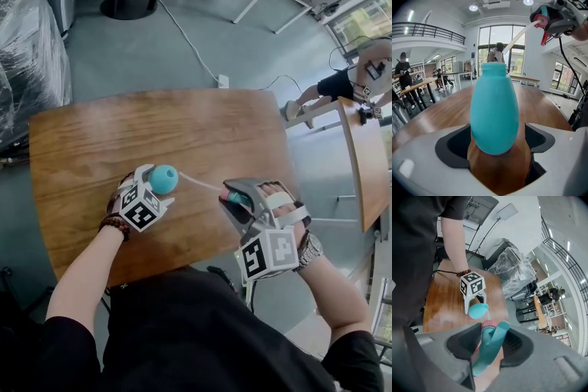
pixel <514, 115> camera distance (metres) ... 0.076
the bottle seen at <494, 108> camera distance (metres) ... 0.069
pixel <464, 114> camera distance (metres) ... 0.175
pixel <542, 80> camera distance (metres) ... 2.797
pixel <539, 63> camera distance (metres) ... 2.470
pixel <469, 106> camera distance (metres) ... 0.210
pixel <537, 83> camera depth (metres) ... 1.014
